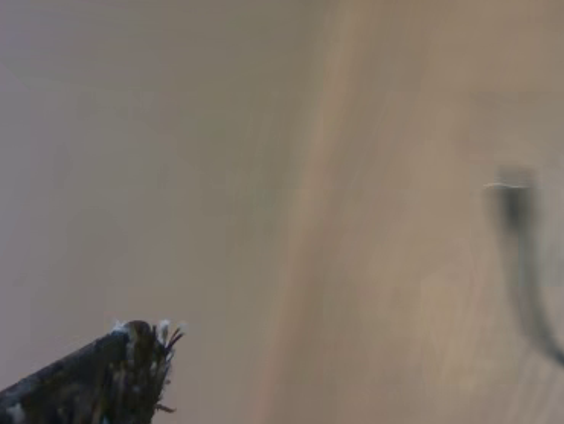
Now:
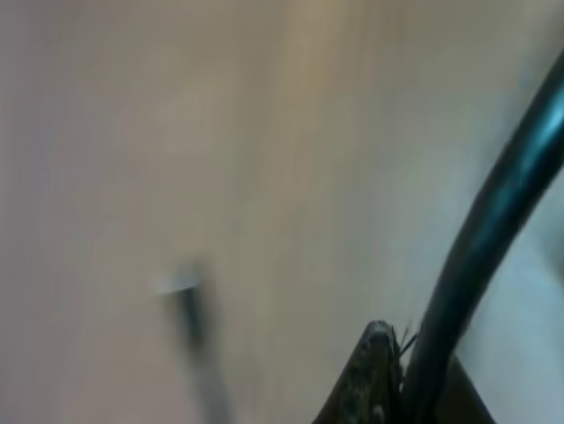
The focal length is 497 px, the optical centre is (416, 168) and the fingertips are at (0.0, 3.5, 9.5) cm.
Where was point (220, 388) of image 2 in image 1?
[532, 262]
